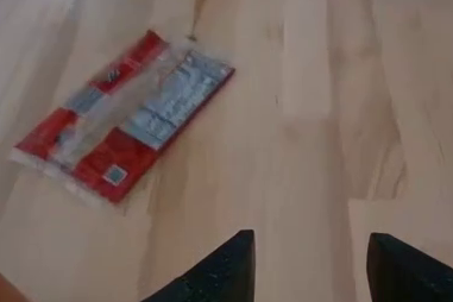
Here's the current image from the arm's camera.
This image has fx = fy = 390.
Question: Robot, how far forward along the approach axis is the red packet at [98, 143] from your fingertips? No need to be exact. Tell me briefly.
Answer: About 193 mm, forward only.

Question: Is the red packet found on the right side of the jaws from the camera's view? (yes/no)
Answer: No

